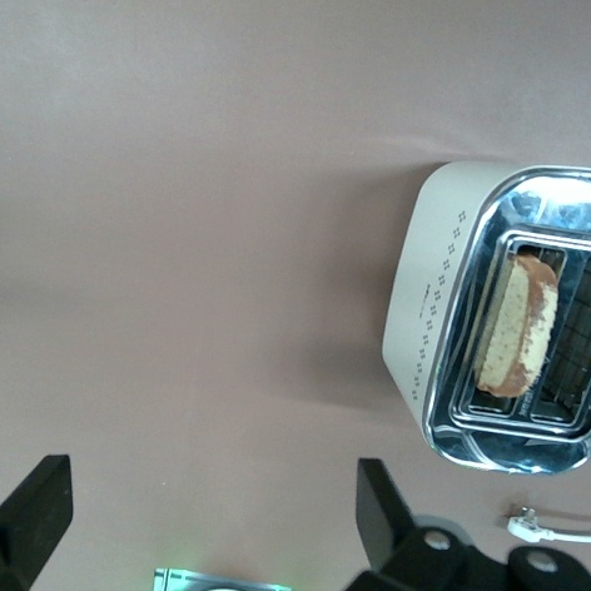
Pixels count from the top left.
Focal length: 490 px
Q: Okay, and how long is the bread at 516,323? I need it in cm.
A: 10.9 cm
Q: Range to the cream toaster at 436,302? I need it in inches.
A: 15.7 in
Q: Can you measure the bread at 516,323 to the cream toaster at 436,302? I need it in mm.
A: 64 mm
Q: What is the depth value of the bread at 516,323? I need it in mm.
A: 352 mm
